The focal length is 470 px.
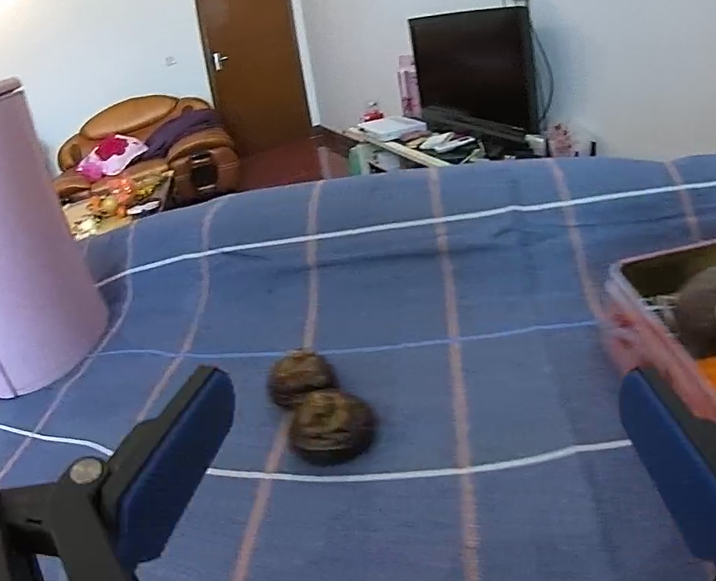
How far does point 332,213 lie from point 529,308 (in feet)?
0.50

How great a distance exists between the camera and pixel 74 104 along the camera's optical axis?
332.0cm

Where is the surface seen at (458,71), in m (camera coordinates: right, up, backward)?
(0.380, 0.862, -1.668)

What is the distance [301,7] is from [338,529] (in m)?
4.43

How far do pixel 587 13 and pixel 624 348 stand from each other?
4.614 feet

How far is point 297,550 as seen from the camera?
171 mm

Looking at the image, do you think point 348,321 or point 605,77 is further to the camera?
point 605,77

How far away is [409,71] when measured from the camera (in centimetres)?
210.0

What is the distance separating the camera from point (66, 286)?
0.31m

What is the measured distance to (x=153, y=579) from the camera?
16.0cm

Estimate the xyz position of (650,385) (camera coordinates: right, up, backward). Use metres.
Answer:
(0.064, -0.023, -0.088)

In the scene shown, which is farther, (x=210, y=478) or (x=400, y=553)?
(x=210, y=478)

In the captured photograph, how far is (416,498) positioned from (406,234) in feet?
0.59

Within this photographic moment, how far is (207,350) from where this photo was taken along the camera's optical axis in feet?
0.99

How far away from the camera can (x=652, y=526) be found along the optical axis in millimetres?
139

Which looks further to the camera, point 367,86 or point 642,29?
point 367,86

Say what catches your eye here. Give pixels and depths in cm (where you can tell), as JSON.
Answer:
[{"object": "blue checked tabletop", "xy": [438, 555], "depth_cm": 15.7}, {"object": "pink tin", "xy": [683, 387]}]

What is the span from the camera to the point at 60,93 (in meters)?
3.22
